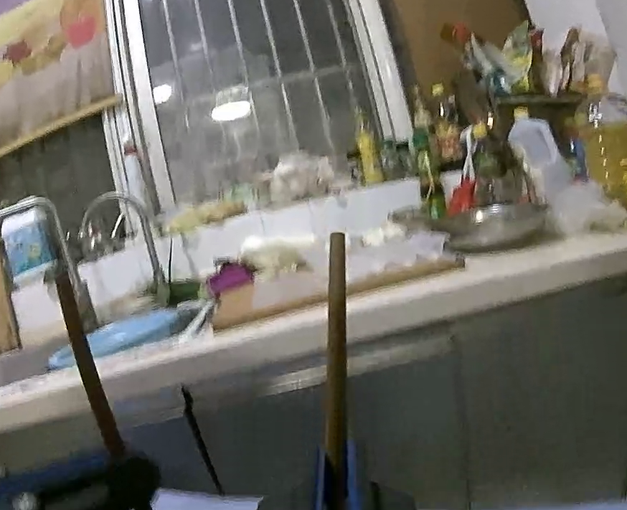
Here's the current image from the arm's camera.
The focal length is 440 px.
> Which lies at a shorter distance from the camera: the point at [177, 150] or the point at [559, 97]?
the point at [559, 97]
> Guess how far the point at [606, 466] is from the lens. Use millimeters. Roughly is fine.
~625 mm
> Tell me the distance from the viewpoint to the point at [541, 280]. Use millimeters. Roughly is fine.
~572 mm
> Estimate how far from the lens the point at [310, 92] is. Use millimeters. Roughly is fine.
~1293 mm
